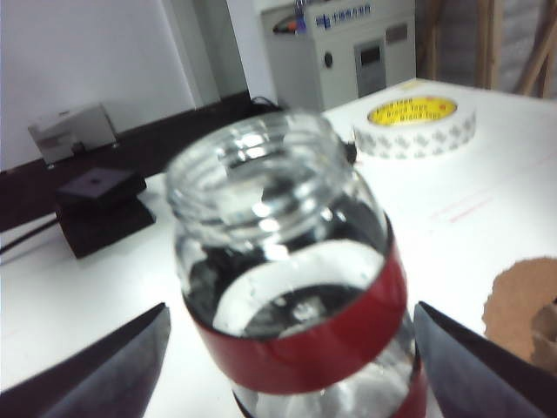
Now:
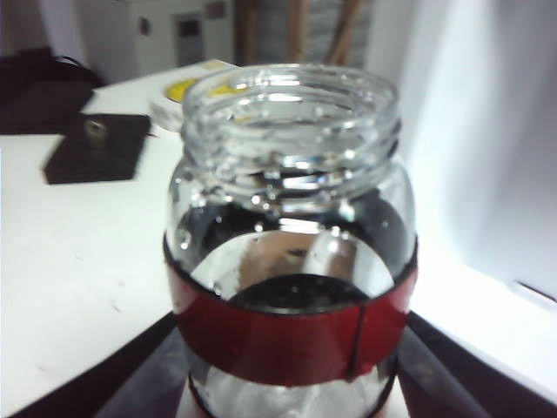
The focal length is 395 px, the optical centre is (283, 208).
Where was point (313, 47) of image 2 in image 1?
[509, 55]
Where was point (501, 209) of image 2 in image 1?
out of view
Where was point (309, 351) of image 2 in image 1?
moved
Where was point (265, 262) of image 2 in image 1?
moved
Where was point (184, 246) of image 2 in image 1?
moved
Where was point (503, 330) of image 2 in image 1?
out of view
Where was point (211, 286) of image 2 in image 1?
moved
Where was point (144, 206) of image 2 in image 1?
hidden
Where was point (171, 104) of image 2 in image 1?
[375, 128]
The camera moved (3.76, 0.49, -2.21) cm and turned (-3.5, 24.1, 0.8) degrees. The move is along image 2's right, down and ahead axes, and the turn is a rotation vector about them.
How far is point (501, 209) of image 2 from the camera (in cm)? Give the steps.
Match in image 1: out of view, so can't triangulate
Depth by eye ~ 18.6 cm
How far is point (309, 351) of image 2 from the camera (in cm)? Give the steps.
Match in image 1: it moved, so can't triangulate
Depth by eye ~ 7.3 cm
